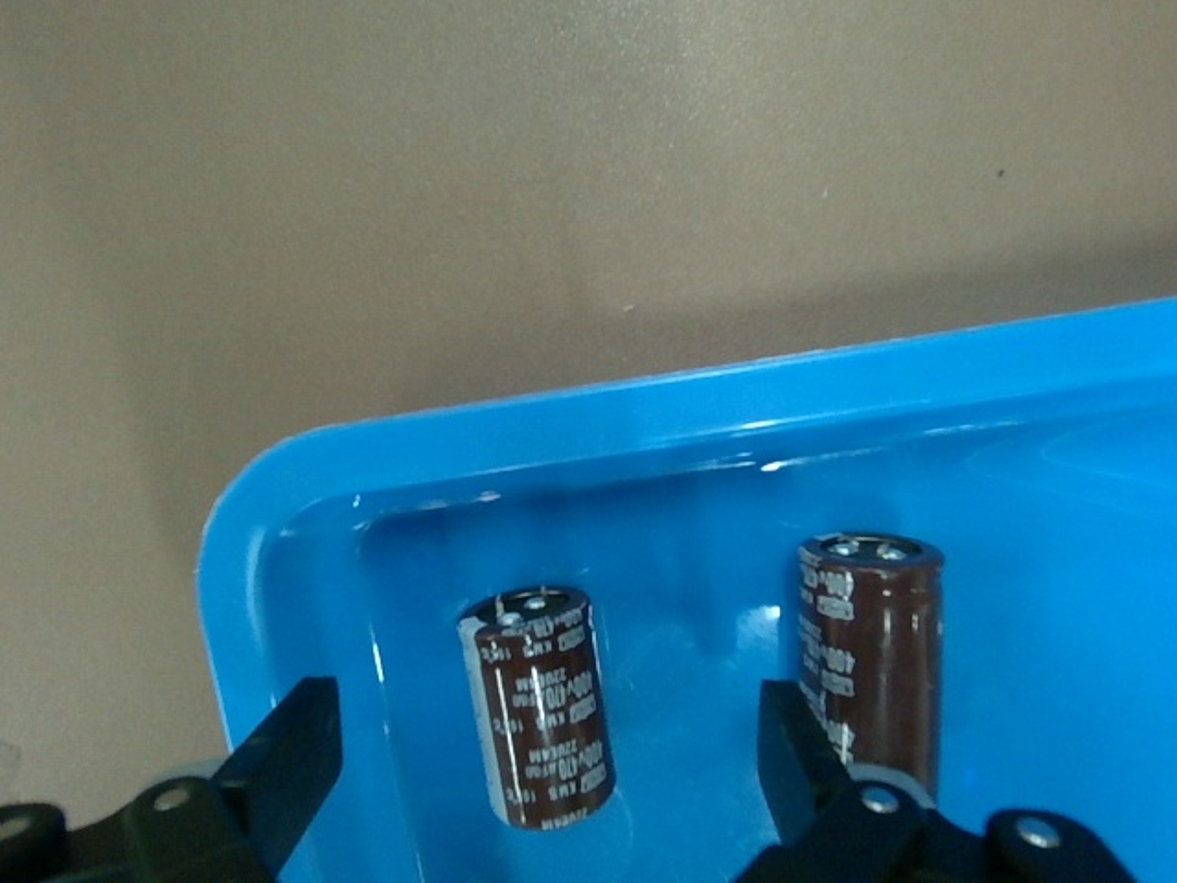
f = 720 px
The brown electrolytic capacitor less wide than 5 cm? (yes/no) Yes.
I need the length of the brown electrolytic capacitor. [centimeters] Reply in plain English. Judging from the image, the brown electrolytic capacitor is about 5.2 cm long.
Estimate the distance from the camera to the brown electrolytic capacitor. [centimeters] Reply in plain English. In this image, the depth of the brown electrolytic capacitor is roughly 14.9 cm.
